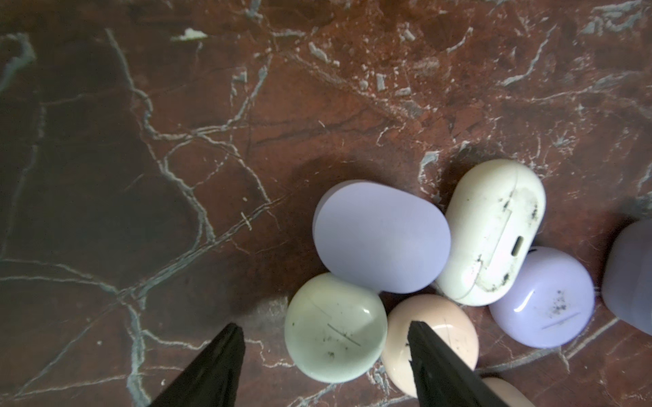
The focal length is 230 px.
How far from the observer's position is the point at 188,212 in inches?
4.27

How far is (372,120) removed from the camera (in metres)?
0.111

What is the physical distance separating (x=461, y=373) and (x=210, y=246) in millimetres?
109

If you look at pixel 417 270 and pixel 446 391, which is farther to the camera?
pixel 417 270

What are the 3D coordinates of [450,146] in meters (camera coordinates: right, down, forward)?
(0.064, -0.027, 0.117)

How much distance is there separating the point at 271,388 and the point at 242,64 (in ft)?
0.513

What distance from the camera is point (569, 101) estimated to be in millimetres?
120

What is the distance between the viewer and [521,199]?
0.324 ft

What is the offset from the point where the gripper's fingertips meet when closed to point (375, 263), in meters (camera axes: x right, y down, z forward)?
(0.020, -0.027, -0.001)

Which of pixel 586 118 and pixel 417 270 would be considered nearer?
pixel 417 270

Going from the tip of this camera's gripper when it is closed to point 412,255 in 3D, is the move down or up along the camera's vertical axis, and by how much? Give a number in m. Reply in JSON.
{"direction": "up", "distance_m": 0.030}

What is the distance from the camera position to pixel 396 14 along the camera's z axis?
0.345 ft

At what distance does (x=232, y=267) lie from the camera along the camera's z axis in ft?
0.374

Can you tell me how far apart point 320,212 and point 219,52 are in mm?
80

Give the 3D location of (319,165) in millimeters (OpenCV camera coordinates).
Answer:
(-3, -17, 111)

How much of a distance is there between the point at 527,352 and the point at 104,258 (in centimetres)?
24.0

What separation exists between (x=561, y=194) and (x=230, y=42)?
0.612 ft

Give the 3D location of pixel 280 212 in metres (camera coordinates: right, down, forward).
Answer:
(-0.022, 0.005, 0.113)

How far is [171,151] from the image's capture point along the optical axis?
0.104 m

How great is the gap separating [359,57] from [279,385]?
16.5cm

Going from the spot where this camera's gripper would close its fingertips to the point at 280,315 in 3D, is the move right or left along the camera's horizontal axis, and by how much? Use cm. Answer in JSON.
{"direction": "left", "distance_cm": 2.4}

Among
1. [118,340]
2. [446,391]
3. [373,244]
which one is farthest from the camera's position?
[118,340]

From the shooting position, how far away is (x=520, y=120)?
4.66 inches

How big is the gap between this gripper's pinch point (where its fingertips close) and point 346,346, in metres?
0.016

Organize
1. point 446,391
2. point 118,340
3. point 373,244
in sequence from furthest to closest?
point 118,340
point 373,244
point 446,391

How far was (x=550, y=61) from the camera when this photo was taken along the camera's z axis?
0.116 m
